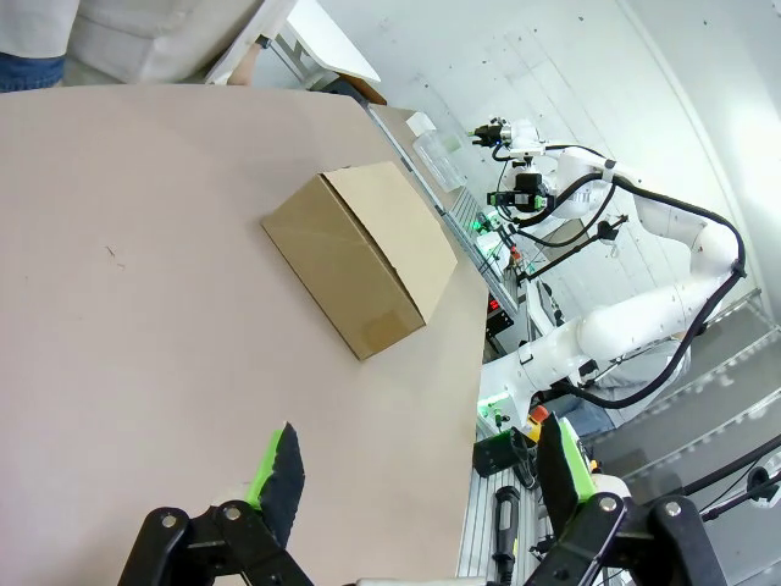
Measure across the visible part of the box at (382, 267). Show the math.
Actual size: about 17.3 cm
Opposite edges: (316, 176), (423, 324)
Apparent size = sqrt((423 - 316)^2 + (324 - 176)^2) = 183 px
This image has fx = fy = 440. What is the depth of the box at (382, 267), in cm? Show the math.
Distance from the camera = focal length * actual size / apparent size = 440 * 17.3 / 183 = 41.6 cm
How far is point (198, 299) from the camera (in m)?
0.322
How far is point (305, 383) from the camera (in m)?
0.376
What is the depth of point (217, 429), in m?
0.277
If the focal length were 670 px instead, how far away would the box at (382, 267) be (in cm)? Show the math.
Distance from the camera = focal length * actual size / apparent size = 670 * 17.3 / 183 = 63.3 cm
